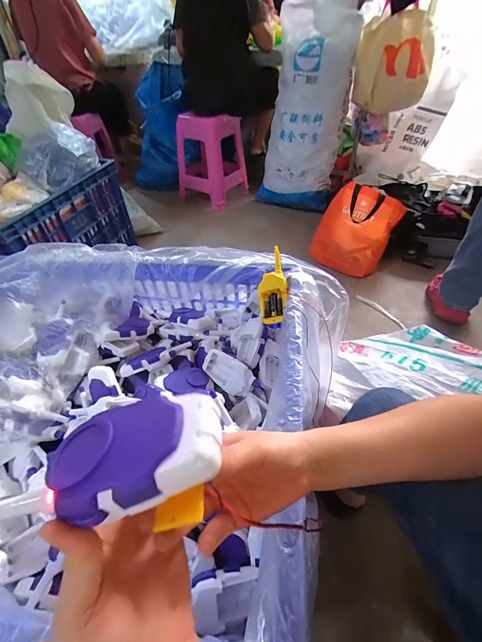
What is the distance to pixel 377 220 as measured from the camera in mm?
1201

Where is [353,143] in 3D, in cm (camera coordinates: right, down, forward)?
(69.0, -108.7, 183.6)

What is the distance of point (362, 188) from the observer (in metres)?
1.135

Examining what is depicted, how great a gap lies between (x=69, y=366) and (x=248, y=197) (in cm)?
153.4

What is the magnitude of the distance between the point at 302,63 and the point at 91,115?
50.82 inches

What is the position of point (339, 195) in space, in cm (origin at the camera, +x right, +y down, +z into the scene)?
(38.8, -49.5, 118.0)

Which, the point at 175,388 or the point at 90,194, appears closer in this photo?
the point at 175,388

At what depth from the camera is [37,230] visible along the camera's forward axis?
1.011m

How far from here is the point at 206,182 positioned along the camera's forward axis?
183.6 centimetres

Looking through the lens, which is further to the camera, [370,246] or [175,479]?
[370,246]

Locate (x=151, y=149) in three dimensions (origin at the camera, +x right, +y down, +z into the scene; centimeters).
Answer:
(-56.9, -109.6, 191.4)

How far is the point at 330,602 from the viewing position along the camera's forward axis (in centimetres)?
56.8

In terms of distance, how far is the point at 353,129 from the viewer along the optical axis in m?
1.803

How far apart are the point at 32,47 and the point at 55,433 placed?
7.645 feet

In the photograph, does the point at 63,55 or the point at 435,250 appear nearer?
the point at 435,250

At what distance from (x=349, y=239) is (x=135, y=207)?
112.9 centimetres

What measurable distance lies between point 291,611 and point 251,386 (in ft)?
1.066

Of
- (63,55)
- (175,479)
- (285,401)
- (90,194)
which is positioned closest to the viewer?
(175,479)

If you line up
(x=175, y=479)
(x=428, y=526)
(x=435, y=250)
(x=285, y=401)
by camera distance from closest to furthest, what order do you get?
(x=175, y=479) → (x=428, y=526) → (x=285, y=401) → (x=435, y=250)

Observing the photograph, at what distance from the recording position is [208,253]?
2.347ft

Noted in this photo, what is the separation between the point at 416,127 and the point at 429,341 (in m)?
1.610

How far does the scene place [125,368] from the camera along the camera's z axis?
63.3 cm

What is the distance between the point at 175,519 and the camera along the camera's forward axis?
189 mm
